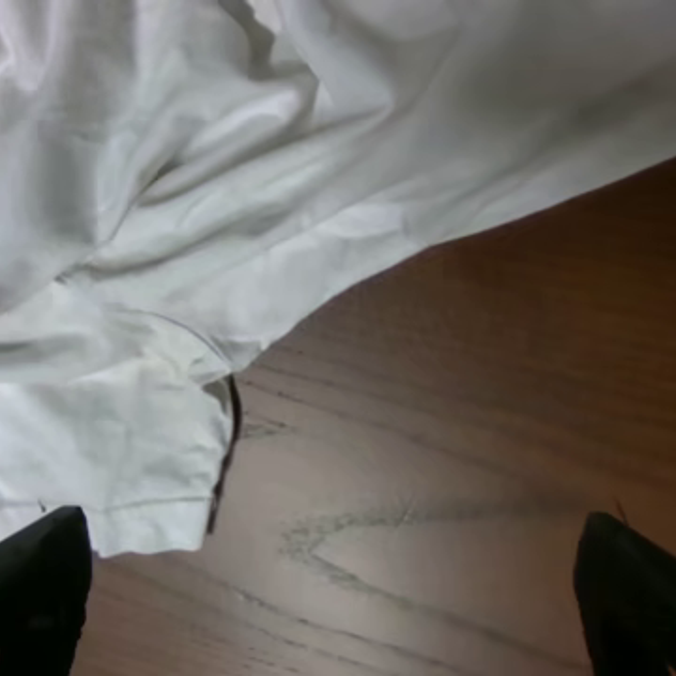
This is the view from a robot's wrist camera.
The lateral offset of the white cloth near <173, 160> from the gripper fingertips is 6 cm to the left.
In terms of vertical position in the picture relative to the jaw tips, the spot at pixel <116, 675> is further down.
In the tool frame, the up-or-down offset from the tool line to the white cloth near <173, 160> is 4 cm up.
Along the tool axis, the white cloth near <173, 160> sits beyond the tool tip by 17 cm.
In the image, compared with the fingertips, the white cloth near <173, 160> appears higher.
